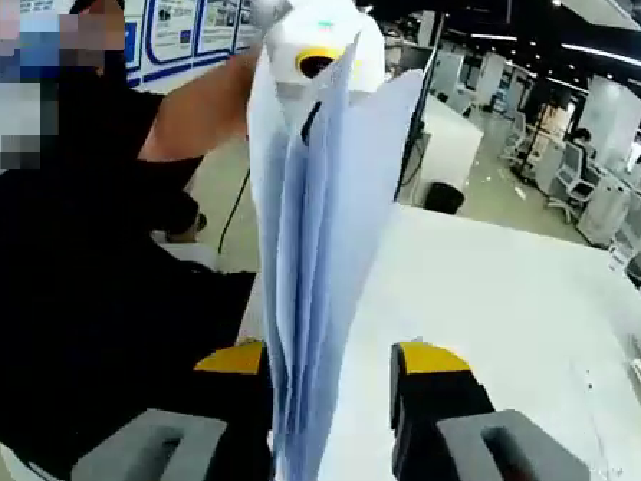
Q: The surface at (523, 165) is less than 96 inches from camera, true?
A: no
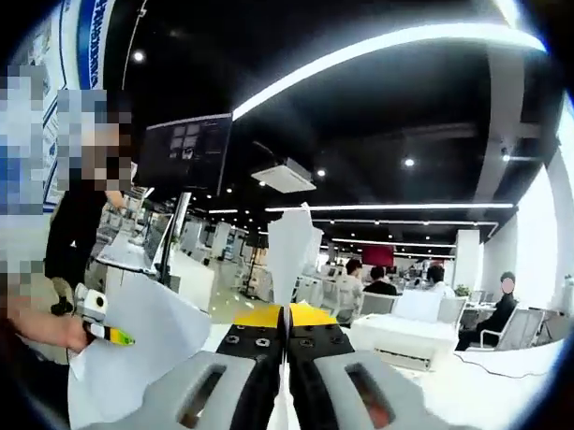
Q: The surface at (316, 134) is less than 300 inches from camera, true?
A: yes
